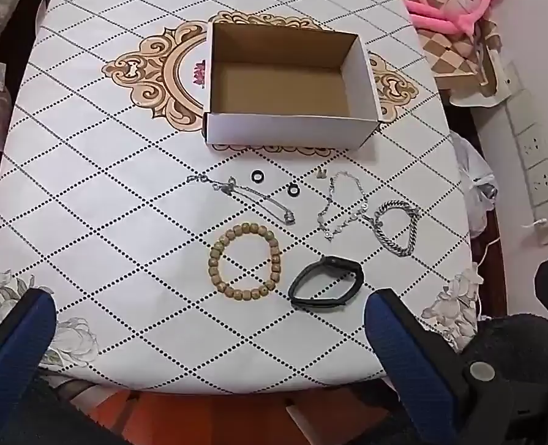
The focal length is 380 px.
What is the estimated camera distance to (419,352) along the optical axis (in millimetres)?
86

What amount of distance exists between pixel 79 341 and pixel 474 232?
899 mm

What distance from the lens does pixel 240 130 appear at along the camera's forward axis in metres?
0.375

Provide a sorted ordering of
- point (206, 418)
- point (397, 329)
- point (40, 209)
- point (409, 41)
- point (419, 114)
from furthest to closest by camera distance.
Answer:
point (206, 418) → point (409, 41) → point (419, 114) → point (40, 209) → point (397, 329)

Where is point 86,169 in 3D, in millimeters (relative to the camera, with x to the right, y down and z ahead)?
(-205, -56, 373)

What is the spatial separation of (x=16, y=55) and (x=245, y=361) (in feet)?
3.017

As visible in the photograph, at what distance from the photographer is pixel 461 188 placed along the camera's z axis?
0.456 metres

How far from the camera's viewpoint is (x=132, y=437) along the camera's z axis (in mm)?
687

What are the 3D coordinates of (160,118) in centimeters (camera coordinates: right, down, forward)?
(-12.8, -11.9, 40.5)

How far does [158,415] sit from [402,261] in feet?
2.012

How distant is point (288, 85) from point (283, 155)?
96 mm

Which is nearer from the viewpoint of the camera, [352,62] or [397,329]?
[397,329]

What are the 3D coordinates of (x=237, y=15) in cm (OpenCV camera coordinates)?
(-4.3, -28.5, 46.2)

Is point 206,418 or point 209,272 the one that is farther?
point 206,418

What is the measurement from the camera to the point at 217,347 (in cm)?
35.7

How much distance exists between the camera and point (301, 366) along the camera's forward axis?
0.367 metres

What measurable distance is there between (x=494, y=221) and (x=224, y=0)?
0.856m

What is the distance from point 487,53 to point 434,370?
1012mm

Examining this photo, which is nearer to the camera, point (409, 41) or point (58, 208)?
point (58, 208)

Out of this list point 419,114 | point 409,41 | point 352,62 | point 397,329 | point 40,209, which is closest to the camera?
point 397,329

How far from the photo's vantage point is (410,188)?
0.440m

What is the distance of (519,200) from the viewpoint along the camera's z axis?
0.802m

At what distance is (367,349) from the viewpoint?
0.383 meters
